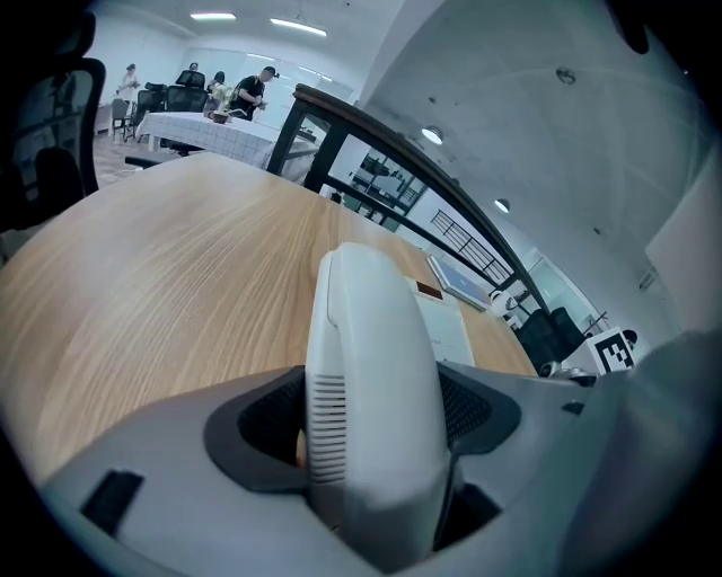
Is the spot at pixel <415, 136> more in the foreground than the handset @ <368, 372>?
no
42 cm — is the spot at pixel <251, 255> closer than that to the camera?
yes
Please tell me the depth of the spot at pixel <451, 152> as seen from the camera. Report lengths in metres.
Around 3.854 m.
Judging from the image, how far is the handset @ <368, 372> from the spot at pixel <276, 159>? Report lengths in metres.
About 0.667 m apart.
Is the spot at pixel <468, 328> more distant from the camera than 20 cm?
yes
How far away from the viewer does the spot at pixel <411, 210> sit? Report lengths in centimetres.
It's 630.7 cm away.
